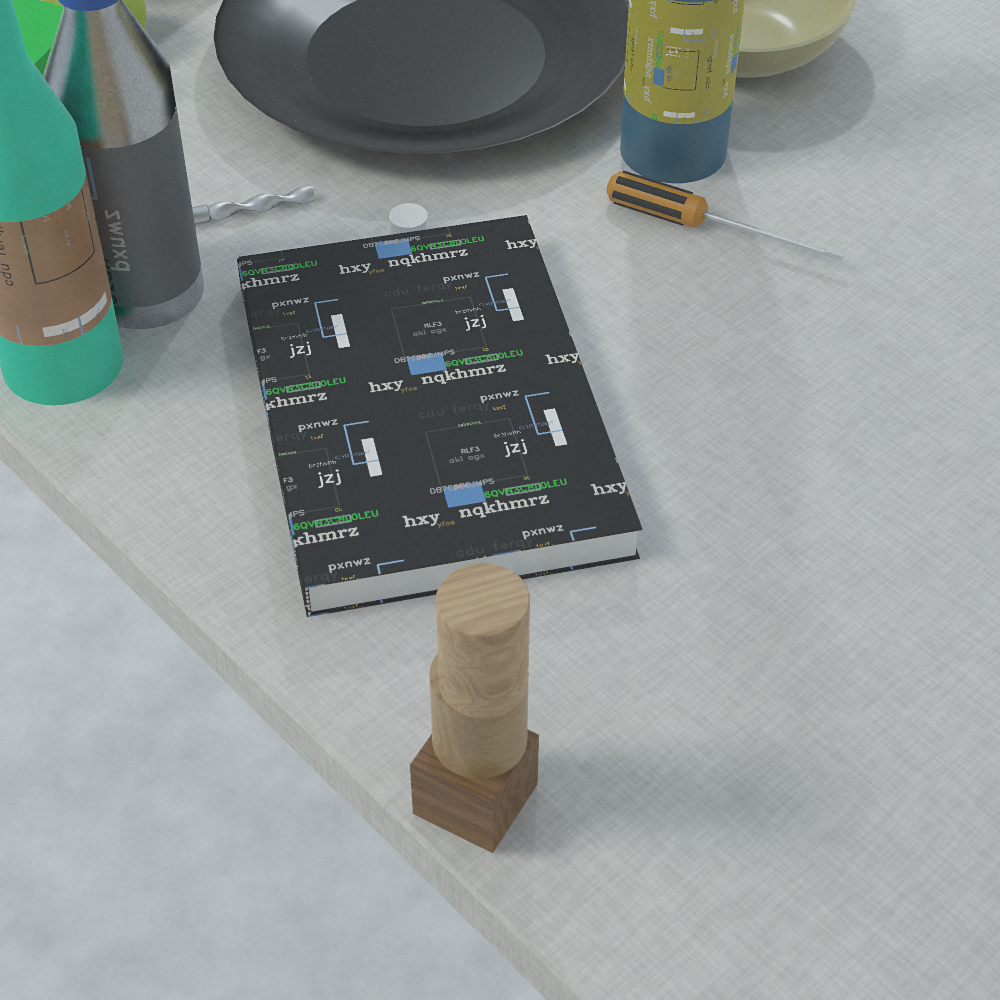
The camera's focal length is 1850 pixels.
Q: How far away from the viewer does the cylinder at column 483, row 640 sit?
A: 647 millimetres
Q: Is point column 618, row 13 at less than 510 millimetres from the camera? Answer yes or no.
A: no
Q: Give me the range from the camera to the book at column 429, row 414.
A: 869 millimetres
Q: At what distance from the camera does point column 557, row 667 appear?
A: 797 millimetres
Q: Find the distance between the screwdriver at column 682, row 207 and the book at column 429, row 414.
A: 207 millimetres
